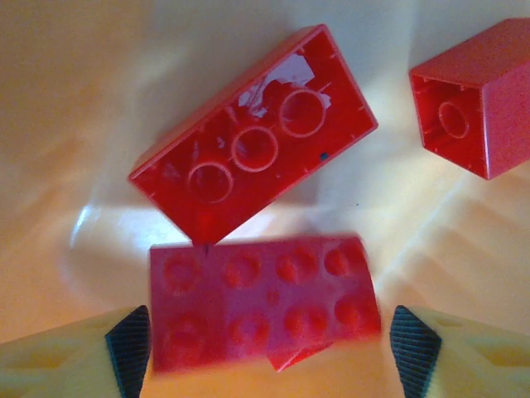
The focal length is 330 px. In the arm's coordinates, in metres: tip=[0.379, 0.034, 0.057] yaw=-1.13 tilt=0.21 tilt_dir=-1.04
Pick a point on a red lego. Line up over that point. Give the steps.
Red lego: pixel (472, 90)
Going straight down, the gripper lands at: (270, 319)
Offset right in the image: about 0.059 m
Offset up in the image: about 0.060 m
Image right, in the arm's axes = (cos(yaw), sin(yaw)) = (cos(-1.13), sin(-1.13)) = (0.427, -0.904)
Image up, in the arm's axes = (-sin(yaw), cos(yaw)) = (0.904, 0.427)
Move = offset right * image right + offset up * image up = 0.059 * (0.427, -0.904) + 0.060 * (0.904, 0.427) = (0.079, -0.028) m
Goal = tip + move = (0.379, 0.034) + (0.079, -0.028) = (0.458, 0.006) m
Distance to move = sqrt(0.079^2 + (-0.028)^2) = 0.084 m
Already lined up (within 0.02 m)? 0.084 >= 0.02, so no
